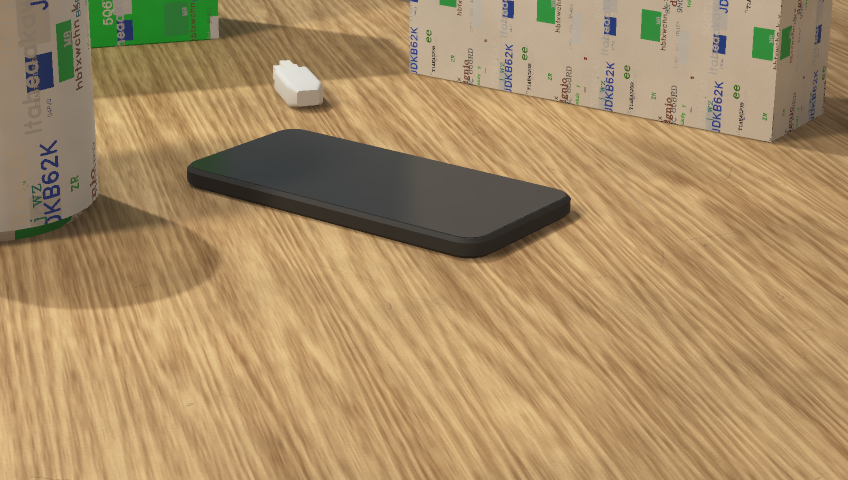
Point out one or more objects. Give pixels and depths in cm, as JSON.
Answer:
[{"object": "phone", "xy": [382, 192], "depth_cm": 75.5}]

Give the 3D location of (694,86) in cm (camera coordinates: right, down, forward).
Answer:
(12.2, -6.9, 86.0)

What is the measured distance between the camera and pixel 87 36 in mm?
730

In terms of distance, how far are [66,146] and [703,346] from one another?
0.838ft

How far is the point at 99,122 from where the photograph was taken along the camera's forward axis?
0.87m

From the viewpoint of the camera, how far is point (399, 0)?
110.2 centimetres

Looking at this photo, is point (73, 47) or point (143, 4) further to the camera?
point (143, 4)

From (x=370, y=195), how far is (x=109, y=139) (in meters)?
0.15

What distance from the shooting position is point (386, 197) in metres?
0.75

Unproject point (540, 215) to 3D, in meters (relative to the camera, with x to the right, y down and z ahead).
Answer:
(0.045, -0.009, 0.735)

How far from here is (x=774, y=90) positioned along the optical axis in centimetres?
83.8

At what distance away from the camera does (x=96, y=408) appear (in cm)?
58.6

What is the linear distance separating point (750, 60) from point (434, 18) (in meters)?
0.17

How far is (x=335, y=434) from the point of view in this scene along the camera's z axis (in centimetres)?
57.0

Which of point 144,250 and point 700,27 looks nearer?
point 144,250

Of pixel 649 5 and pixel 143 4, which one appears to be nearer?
pixel 649 5

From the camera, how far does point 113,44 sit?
1.00 metres

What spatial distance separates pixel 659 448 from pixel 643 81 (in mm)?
341
